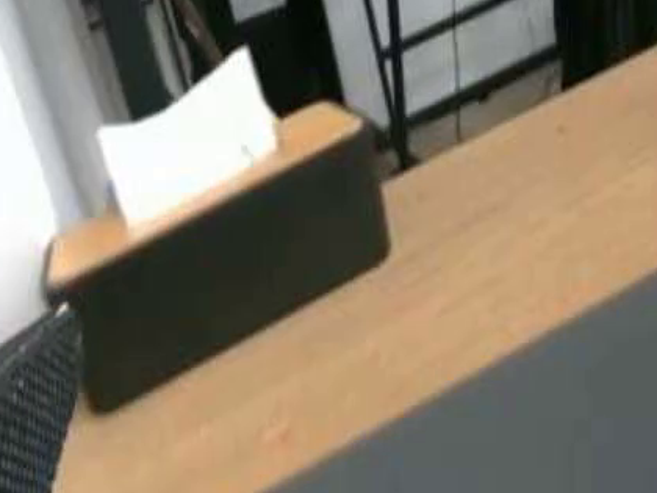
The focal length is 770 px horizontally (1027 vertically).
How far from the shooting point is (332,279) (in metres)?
0.533

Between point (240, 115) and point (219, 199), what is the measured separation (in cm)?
6.1

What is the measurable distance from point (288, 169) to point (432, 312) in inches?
4.72

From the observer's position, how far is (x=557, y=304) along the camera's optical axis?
1.515 feet

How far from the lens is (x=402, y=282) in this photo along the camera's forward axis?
518 millimetres

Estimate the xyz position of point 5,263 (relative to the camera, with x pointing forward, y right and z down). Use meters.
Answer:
(0.609, -0.256, 0.011)

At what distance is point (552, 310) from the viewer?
457 millimetres

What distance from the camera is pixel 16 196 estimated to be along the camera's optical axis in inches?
23.68

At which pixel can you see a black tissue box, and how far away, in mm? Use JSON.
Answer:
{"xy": [226, 255], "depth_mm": 513}

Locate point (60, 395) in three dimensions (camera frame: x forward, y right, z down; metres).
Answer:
(0.156, -0.054, 0.023)

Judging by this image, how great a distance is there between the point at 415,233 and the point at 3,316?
13.06 inches

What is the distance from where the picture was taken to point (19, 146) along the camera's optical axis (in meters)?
0.597

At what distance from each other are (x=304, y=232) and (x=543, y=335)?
17.0 cm

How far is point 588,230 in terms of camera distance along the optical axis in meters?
0.515

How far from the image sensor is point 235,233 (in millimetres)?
513

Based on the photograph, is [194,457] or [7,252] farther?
[7,252]
